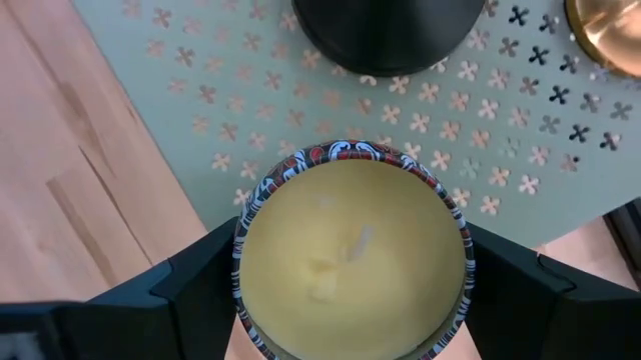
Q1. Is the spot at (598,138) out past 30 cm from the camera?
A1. no

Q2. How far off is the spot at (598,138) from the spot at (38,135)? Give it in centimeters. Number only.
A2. 37.9

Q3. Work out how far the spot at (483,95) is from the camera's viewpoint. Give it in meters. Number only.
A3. 0.118

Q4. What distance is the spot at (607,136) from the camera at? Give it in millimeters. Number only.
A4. 117

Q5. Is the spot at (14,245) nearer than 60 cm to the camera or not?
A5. yes

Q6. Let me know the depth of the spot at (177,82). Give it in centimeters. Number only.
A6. 12.1

